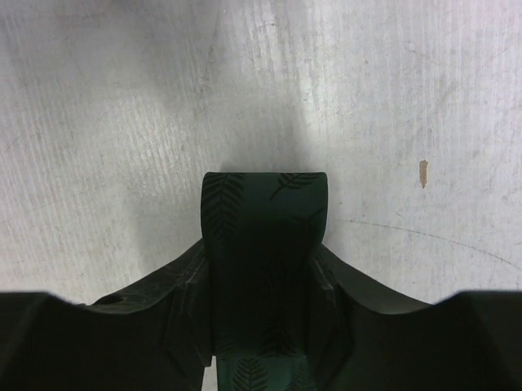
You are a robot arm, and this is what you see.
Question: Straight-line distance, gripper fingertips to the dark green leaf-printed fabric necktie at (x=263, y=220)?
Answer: approximately 3.7 cm

